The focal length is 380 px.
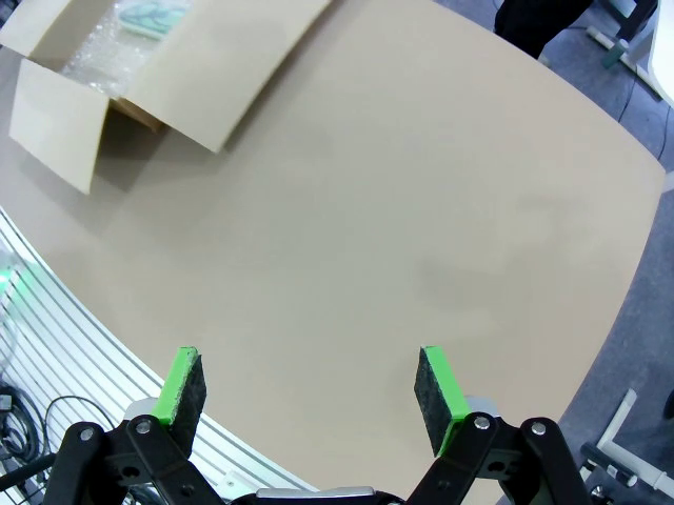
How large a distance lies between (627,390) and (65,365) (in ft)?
6.033

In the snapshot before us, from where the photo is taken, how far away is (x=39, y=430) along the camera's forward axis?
1.831 feet

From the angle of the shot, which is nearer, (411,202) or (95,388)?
(411,202)

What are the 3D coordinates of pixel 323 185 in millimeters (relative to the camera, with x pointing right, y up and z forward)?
(-15, 81, 409)

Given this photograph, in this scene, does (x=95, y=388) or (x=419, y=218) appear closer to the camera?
(x=419, y=218)

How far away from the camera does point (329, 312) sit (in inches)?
15.83

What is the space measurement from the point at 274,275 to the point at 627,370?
1.533 meters

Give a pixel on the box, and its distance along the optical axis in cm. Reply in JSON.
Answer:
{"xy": [63, 100], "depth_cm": 32.8}

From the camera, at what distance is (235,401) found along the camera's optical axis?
40.2 centimetres

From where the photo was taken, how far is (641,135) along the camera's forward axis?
126.1cm

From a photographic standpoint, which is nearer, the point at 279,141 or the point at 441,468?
the point at 441,468

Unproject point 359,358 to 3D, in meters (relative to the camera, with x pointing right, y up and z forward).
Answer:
(0.023, -0.105, 0.396)

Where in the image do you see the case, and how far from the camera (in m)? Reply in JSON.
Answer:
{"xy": [149, 16], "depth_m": 0.408}

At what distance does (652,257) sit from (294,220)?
159.3 centimetres

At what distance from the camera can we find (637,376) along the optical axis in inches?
46.38

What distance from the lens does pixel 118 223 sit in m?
0.426

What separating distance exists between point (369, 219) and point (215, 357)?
231 millimetres

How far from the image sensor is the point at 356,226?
40.7 centimetres

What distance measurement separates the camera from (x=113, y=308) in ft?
1.378
